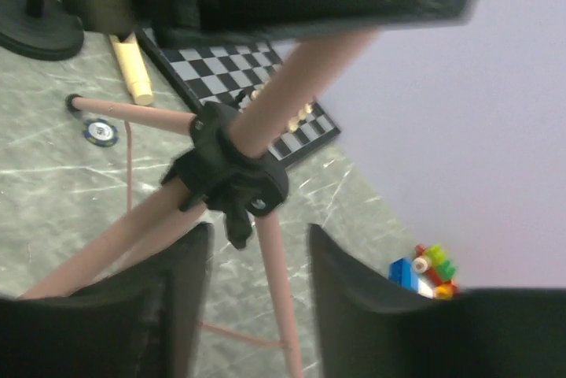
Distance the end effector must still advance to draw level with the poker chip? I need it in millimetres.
Close to 224 millimeters.

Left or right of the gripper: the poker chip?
My answer: left.

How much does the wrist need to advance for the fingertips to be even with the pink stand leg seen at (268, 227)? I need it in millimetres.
19 millimeters.

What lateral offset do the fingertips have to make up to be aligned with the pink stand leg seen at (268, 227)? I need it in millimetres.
For the pink stand leg seen at (268, 227): 4 millimeters to the right.

